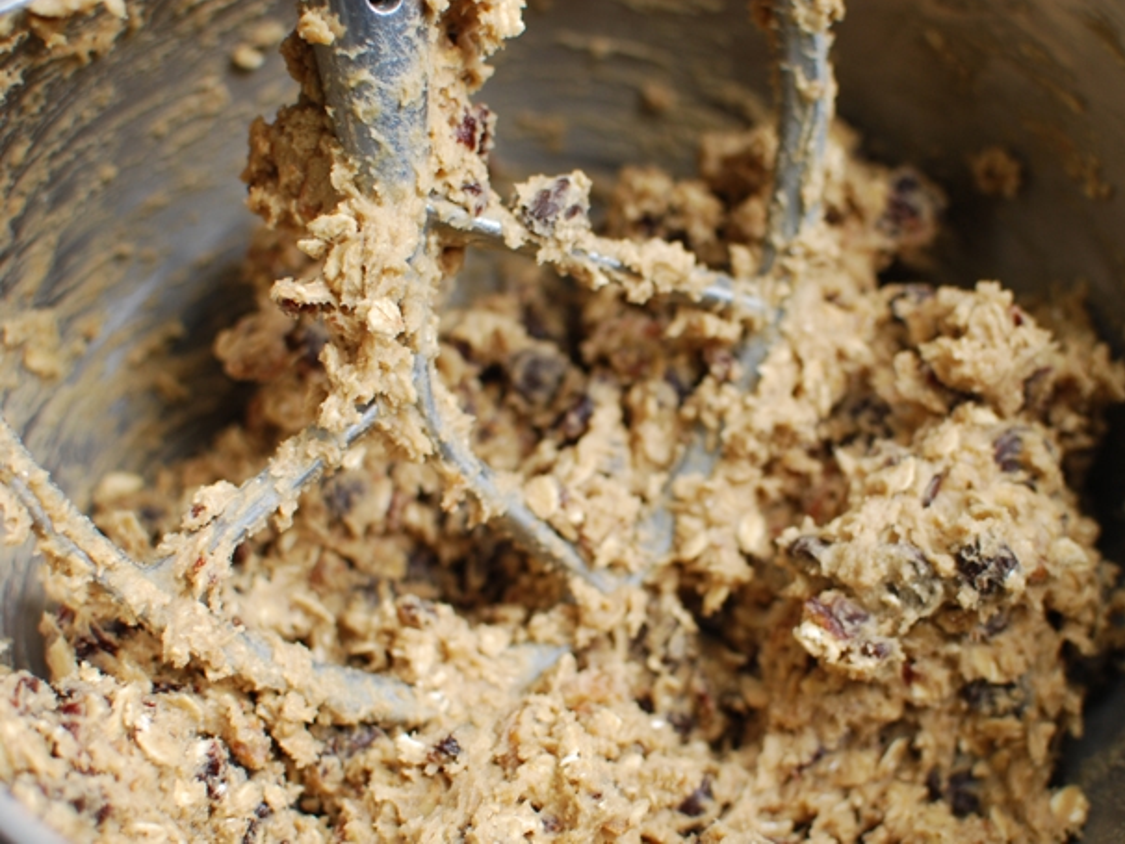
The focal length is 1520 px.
Give your best guess for how wide the raisin near 910,210 is. Measure in centimeters.
0.9 centimetres
